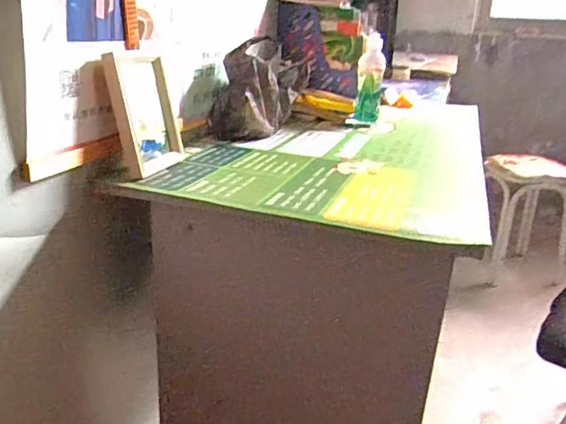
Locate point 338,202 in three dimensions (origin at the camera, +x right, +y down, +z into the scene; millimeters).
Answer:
(82, -14, 752)

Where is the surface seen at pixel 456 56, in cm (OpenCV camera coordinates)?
(73.1, -65.5, 214.4)

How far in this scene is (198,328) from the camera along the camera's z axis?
0.911 m

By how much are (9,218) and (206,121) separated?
0.518 meters

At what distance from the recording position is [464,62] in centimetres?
218.5

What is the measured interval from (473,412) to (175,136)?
1.106 meters

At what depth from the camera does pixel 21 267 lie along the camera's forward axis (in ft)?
2.254

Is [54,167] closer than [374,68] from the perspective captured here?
Yes

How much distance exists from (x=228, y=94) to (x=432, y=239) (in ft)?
1.907

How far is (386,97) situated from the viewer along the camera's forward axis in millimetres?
1582

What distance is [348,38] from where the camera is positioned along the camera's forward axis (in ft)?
4.385

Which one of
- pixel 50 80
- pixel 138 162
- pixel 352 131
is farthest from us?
pixel 352 131

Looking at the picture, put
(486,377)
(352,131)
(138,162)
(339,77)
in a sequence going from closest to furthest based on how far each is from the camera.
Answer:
(138,162), (352,131), (339,77), (486,377)

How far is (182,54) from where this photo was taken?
945 millimetres

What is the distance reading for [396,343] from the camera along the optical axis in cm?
79.7

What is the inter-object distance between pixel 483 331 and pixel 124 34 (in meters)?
1.387

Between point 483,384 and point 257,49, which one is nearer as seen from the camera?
point 257,49

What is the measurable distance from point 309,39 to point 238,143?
45.7 centimetres

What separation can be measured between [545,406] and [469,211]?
1052mm

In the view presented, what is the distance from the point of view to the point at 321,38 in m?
1.351

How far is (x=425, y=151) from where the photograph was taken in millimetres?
1069

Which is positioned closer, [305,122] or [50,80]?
[50,80]

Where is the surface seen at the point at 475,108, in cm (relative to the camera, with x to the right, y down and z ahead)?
(57.8, -31.1, 153.2)
